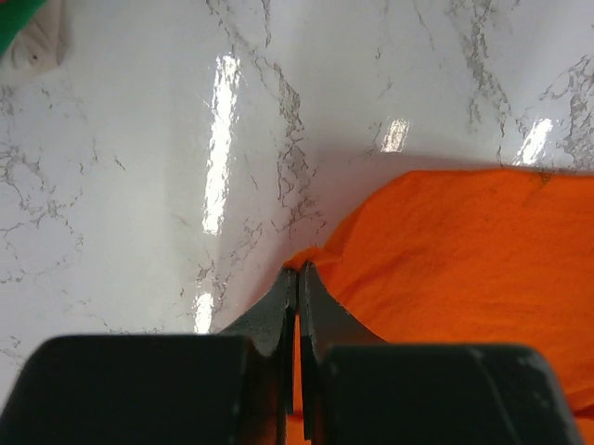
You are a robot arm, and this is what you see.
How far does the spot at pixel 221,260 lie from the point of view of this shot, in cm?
23.0 cm
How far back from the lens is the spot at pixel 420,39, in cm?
17.1 cm
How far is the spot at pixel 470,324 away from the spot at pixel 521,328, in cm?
3.8 cm
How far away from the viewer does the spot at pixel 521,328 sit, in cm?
25.9 cm
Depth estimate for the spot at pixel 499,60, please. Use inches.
6.9 in
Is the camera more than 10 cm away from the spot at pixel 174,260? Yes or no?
yes
